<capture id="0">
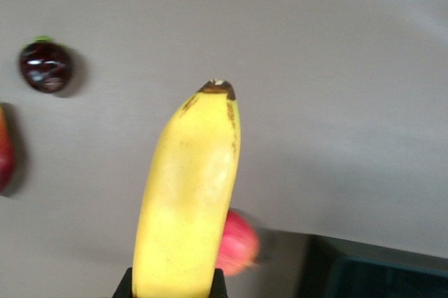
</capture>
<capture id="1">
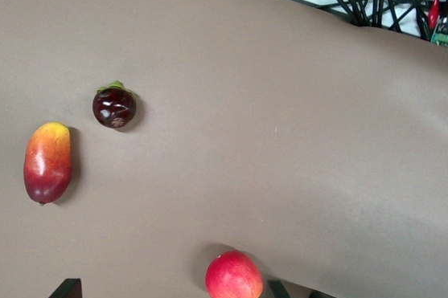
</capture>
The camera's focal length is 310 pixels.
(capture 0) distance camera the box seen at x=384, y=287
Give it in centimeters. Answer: about 42.7 cm
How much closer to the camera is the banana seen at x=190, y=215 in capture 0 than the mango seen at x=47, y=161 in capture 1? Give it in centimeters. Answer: 32.6 cm
